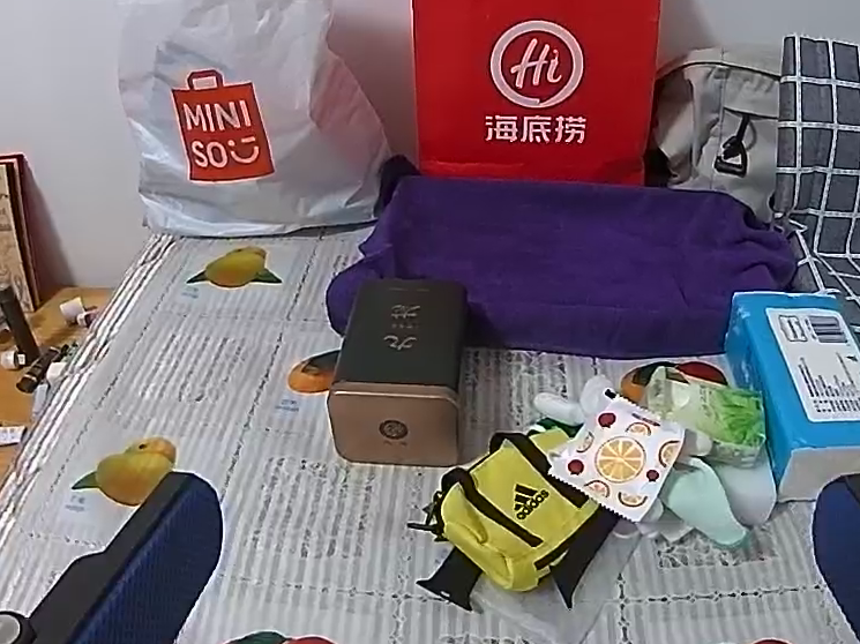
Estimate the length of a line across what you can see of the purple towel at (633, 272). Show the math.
Real size ≈ 36.5 cm
Edge pixels: (361, 256), (789, 282)
Size in pixels = sqrt((789 - 361)^2 + (282 - 256)^2) = 429 px
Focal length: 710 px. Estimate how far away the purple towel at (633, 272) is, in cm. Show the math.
Distance = focal length * real size / size in pixels = 710 * 36.5 / 429 = 60.4 cm
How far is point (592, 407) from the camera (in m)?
0.42
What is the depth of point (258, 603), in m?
0.35
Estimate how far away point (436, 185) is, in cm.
68.2
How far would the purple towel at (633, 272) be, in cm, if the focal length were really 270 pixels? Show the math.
Distance = focal length * real size / size in pixels = 270 * 36.5 / 429 = 23.0 cm
